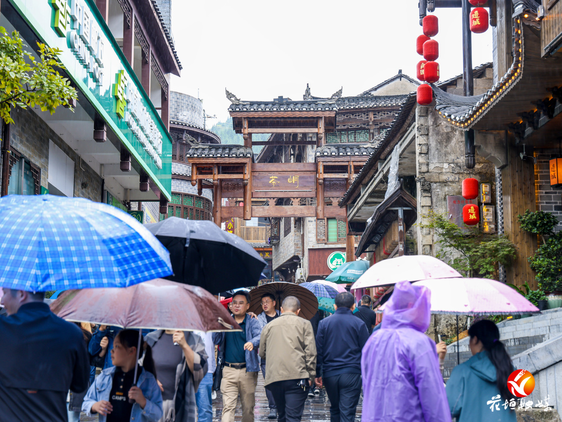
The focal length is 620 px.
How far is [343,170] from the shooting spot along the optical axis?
27312 mm

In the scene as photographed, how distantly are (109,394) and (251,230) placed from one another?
4252 centimetres

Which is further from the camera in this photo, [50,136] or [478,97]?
[478,97]

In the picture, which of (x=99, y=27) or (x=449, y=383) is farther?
(x=99, y=27)

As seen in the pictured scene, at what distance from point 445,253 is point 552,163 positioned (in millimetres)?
3238

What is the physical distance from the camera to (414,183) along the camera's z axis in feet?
61.3

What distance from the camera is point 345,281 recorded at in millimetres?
19062

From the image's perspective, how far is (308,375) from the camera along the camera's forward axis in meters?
7.55

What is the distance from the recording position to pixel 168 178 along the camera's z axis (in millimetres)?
19062

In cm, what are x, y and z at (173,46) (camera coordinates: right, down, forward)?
(-348, -532, 2008)

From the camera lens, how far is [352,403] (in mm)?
7672

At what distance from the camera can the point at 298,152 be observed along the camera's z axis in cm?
3725

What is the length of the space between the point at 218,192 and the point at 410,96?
13227 mm

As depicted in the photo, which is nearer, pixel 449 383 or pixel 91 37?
pixel 449 383

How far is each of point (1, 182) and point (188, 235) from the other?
4929mm

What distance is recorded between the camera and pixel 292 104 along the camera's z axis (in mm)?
27391

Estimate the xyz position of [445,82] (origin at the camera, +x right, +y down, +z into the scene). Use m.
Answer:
(4.47, -3.48, 16.83)

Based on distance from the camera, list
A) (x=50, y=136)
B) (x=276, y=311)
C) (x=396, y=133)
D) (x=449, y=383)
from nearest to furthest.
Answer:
(x=449, y=383) < (x=276, y=311) < (x=50, y=136) < (x=396, y=133)

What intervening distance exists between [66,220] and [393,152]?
15.3 metres

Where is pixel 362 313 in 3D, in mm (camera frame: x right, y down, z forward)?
(1676, 2102, 12672)

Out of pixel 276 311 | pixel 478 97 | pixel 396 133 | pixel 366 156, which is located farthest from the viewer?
pixel 366 156

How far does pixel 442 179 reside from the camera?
1550cm

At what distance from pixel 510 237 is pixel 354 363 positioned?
23.1ft
